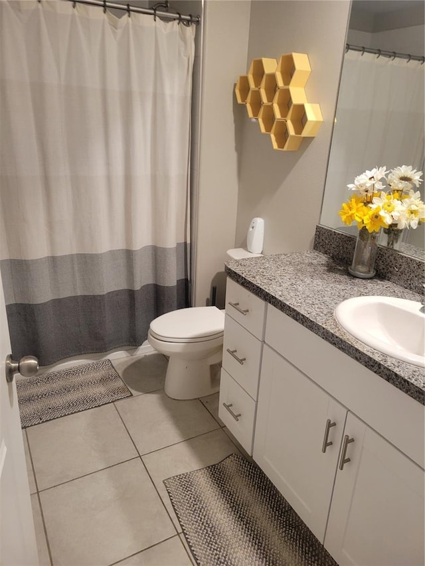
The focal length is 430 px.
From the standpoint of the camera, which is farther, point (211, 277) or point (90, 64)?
point (211, 277)

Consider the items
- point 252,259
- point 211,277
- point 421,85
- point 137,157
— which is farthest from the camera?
point 211,277

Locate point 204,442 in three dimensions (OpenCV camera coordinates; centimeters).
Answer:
(-4, 76, 204)

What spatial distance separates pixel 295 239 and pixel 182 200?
74 cm

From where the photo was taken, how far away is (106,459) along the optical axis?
193cm

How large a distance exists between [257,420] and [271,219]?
1.10 meters

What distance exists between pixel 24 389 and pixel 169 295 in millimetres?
962

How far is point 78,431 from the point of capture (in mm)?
2088

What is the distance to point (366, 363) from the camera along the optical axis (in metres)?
1.12

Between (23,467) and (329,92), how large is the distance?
1.78 metres

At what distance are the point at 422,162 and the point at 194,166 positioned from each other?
130cm

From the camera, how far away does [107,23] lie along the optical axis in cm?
202

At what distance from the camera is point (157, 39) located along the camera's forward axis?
84.2 inches

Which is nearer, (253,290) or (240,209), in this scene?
(253,290)

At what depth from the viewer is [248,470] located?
1.89 metres

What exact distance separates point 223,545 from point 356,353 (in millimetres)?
948

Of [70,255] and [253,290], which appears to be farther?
[70,255]

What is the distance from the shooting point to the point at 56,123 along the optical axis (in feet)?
6.70

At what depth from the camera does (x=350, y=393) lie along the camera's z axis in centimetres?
120

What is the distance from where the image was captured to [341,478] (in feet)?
4.17

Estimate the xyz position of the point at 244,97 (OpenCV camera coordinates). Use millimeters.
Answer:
(173, -994, 2285)

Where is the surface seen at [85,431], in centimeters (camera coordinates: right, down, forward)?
(-62, 73, 209)

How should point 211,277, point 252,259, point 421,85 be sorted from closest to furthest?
point 421,85, point 252,259, point 211,277
